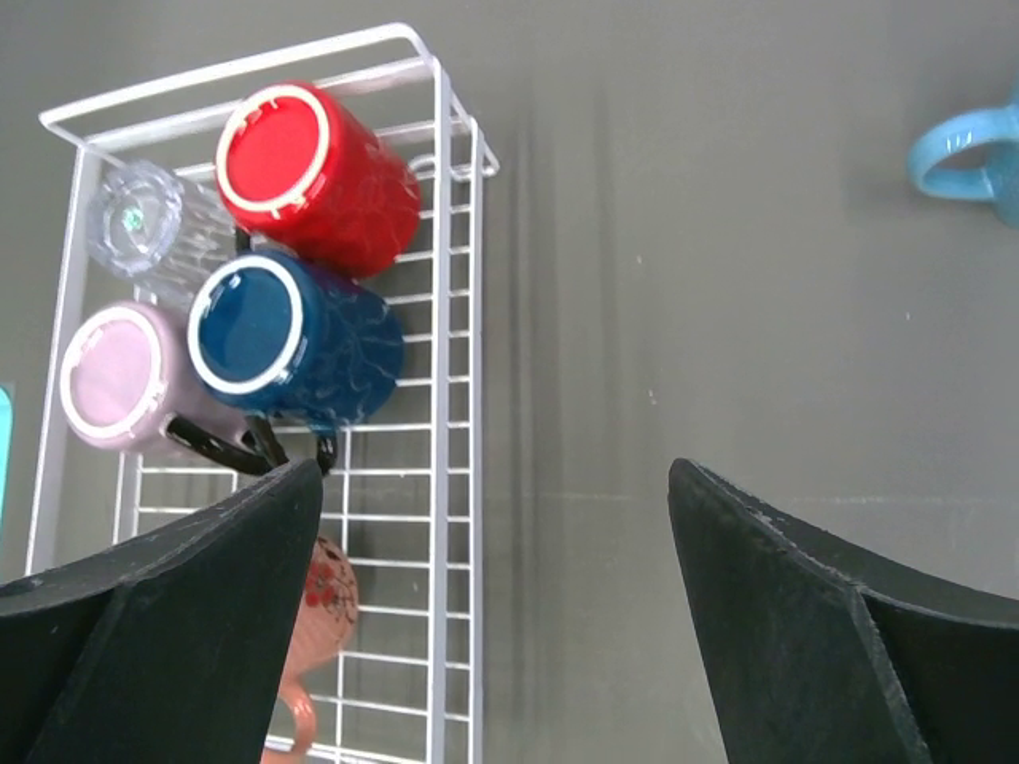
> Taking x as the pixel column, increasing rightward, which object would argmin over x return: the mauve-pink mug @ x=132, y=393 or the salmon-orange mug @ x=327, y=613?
The mauve-pink mug
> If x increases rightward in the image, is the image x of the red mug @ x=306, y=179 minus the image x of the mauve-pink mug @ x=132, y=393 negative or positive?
Positive
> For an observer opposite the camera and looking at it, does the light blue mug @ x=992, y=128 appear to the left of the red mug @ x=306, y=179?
Yes
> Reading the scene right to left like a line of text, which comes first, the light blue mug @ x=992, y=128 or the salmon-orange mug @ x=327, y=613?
The light blue mug
